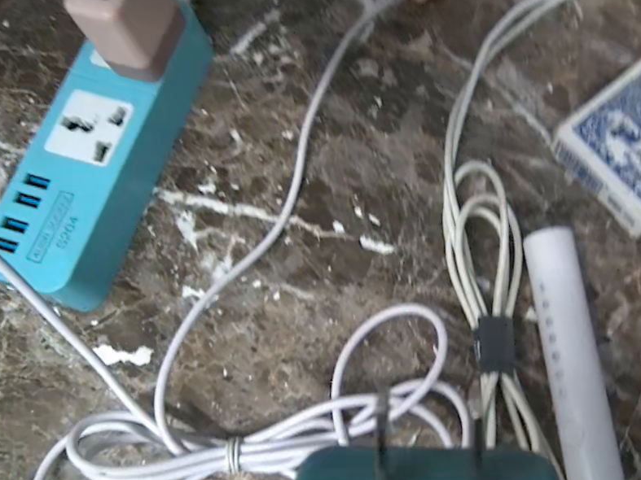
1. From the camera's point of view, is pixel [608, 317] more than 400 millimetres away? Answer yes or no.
no
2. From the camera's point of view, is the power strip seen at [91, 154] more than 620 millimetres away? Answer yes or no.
no
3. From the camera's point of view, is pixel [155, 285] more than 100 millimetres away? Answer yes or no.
yes
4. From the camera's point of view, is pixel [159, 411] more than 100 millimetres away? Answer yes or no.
yes
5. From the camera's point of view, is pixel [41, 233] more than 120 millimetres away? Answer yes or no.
yes
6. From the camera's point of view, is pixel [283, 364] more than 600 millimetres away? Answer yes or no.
no
